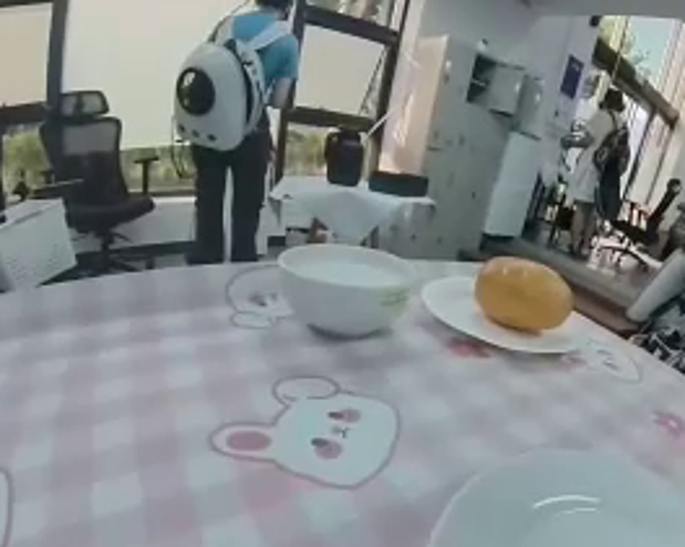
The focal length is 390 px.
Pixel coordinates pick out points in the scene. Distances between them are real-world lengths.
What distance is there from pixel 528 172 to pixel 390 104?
1485mm

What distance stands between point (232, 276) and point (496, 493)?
0.916 feet

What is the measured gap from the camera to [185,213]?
2985 millimetres

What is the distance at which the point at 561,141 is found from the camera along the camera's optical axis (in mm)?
4387

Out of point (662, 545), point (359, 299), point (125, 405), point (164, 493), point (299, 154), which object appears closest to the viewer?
point (662, 545)

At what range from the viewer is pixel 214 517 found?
0.434 feet

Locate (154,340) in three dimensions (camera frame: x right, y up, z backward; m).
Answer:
(-0.127, -0.039, -0.264)

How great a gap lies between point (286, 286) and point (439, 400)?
127 mm

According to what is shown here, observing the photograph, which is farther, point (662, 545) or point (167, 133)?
point (167, 133)

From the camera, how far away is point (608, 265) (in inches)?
149.75

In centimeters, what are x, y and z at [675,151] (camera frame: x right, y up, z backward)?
(507.7, 239.7, -511.5)

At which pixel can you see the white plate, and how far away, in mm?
(621, 537), 93 mm

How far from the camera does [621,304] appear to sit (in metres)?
2.626

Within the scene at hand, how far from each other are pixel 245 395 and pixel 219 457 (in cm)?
4.9

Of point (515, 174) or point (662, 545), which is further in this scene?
point (515, 174)

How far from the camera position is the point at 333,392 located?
0.218 metres

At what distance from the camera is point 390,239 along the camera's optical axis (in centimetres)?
343.4

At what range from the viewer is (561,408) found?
213 millimetres
